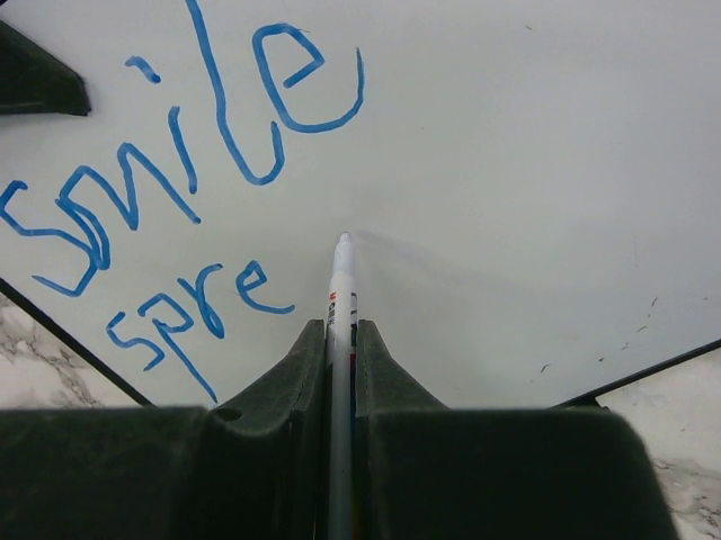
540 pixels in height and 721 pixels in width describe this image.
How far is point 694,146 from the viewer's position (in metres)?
0.185

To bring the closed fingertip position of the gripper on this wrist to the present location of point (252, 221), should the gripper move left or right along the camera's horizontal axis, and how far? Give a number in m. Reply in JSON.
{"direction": "left", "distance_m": 0.041}

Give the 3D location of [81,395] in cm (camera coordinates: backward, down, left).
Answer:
(-38.4, 10.8, 24.8)

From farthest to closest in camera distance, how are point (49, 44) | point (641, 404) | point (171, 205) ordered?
point (641, 404) > point (171, 205) > point (49, 44)

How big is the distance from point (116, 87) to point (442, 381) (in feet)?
0.665

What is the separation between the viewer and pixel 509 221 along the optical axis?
196 mm

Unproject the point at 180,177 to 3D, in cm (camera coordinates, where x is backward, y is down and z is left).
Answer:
(-17.7, -3.8, 7.4)

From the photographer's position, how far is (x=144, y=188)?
179 mm

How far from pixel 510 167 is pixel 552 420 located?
0.543ft

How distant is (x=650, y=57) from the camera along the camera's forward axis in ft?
0.542

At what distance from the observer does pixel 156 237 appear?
0.190m

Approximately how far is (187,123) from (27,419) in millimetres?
154

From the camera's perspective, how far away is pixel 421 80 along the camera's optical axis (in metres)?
0.164

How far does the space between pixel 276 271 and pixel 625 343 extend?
191 mm

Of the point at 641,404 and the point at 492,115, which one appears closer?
the point at 492,115

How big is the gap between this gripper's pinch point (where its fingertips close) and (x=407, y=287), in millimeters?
68

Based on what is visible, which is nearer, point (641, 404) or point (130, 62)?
point (130, 62)

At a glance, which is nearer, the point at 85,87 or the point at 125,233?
the point at 85,87

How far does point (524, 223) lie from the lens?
197 millimetres

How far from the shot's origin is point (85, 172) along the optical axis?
0.569ft

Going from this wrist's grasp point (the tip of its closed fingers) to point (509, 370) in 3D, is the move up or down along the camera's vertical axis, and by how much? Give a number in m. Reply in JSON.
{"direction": "down", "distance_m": 0.034}

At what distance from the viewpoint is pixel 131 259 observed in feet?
0.639

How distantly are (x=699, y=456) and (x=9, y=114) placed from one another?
37.9 cm

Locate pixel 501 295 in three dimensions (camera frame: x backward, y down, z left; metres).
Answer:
(-0.216, 0.011, -0.068)

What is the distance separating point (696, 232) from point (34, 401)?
20.30 inches

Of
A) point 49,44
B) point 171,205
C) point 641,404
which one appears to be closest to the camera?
point 49,44

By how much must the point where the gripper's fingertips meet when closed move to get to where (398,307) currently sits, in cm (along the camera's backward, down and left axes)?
(-6.6, -0.3, -2.3)
